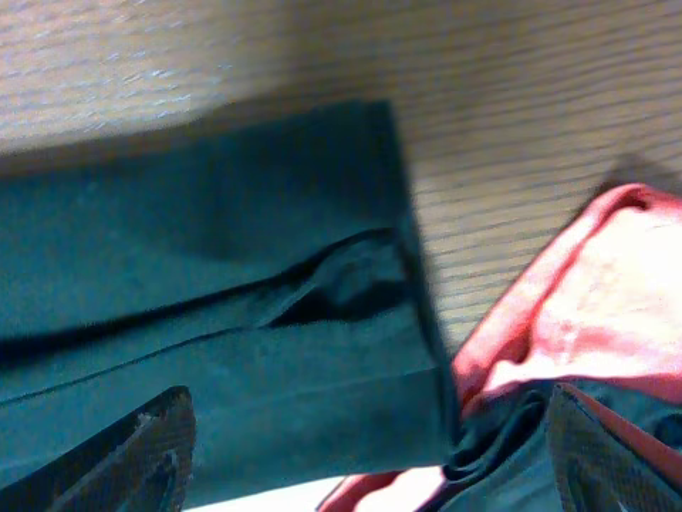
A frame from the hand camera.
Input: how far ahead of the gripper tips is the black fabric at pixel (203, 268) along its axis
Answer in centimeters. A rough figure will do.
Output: 6
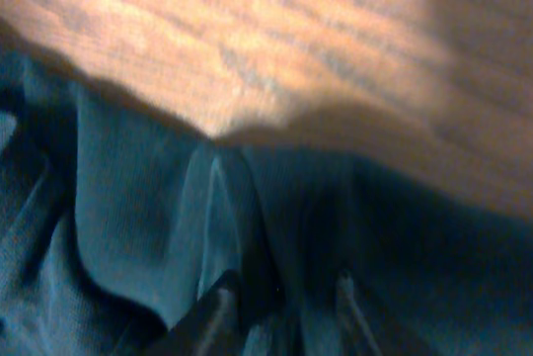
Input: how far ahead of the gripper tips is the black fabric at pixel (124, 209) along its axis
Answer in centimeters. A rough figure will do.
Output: 3
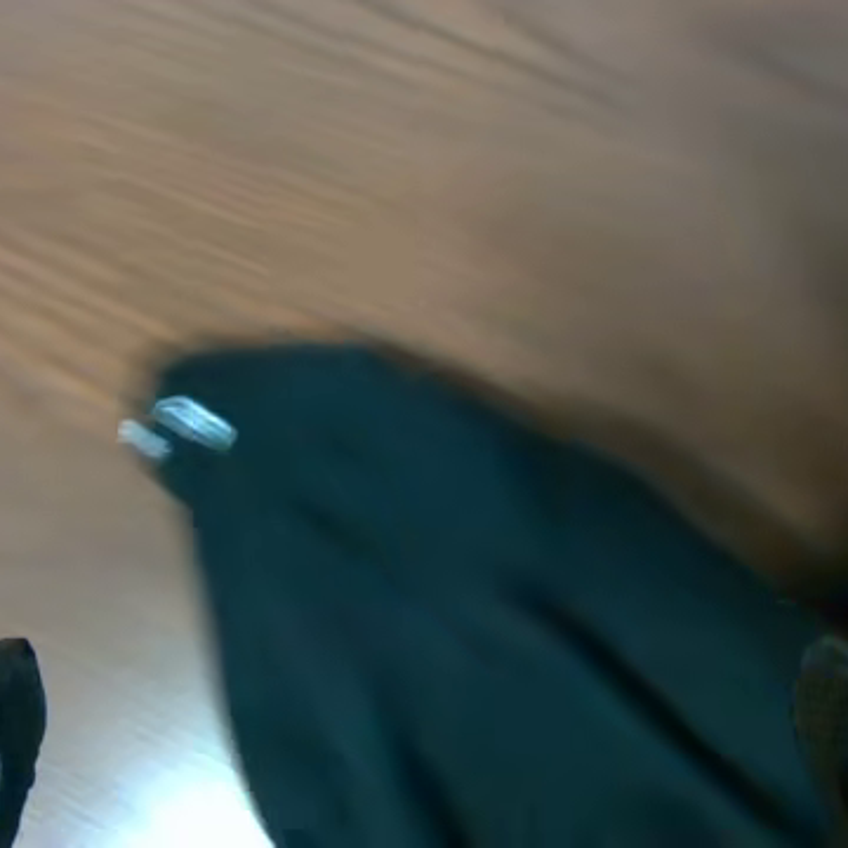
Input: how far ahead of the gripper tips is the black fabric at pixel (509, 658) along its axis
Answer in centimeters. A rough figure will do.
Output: 14
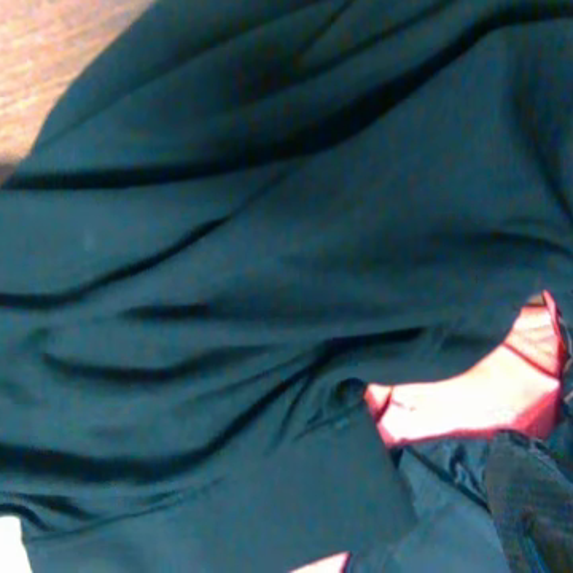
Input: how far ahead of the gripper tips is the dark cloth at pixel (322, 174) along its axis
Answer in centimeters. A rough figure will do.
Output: 20
